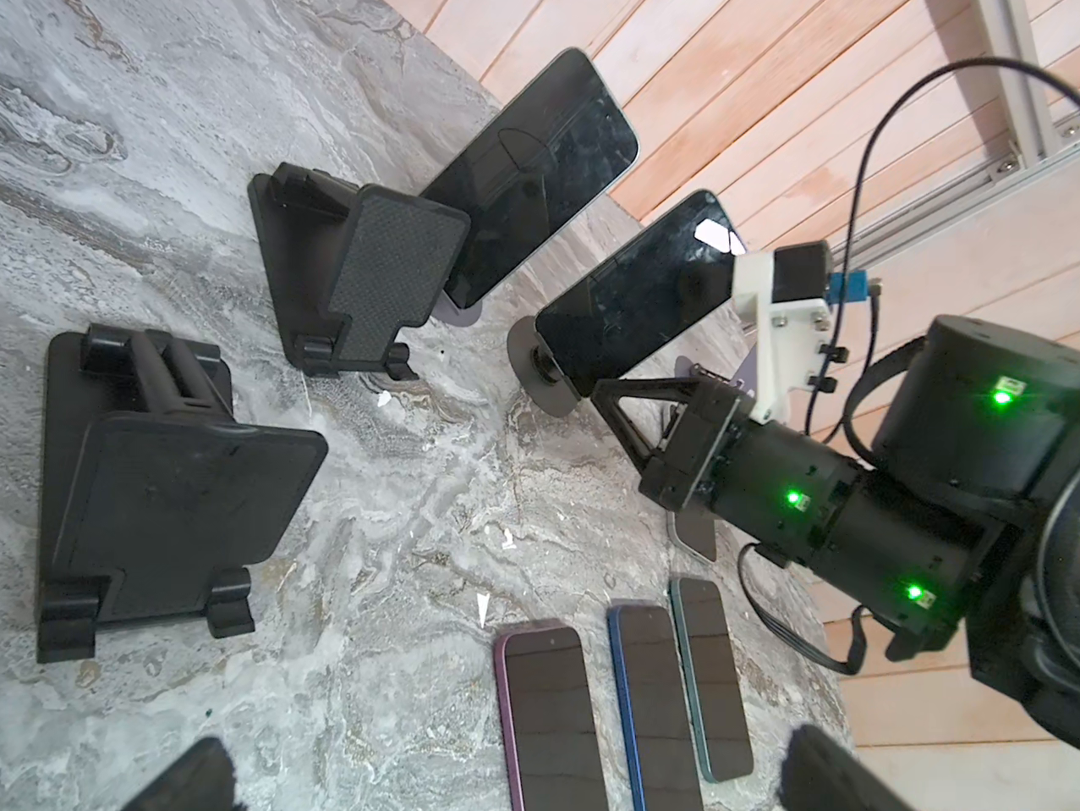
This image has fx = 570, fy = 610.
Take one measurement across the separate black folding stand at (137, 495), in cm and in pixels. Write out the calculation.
True size ≈ 10.1 cm
Edge pixels: (40, 491), (299, 503)
Size in pixels = sqrt((299 - 40)^2 + (503 - 491)^2) = 259 px
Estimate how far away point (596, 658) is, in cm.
39.7
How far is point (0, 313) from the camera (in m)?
0.229
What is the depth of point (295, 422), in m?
0.301
